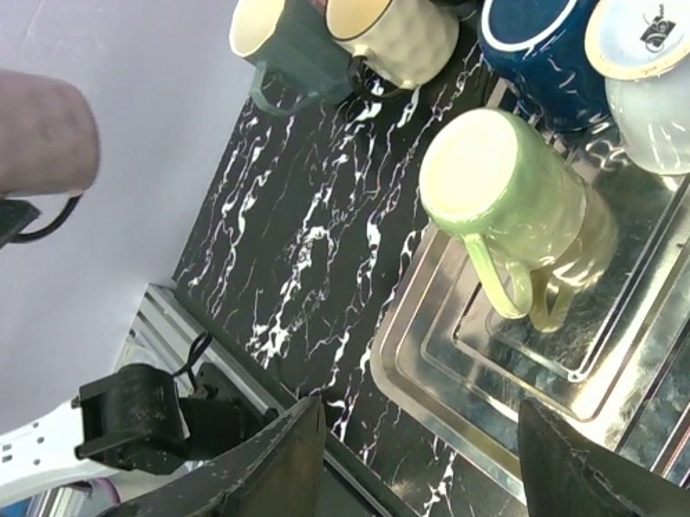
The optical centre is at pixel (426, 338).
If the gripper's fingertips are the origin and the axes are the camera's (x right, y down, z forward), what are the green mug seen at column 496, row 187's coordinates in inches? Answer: (1.7, -4.2, 6.5)
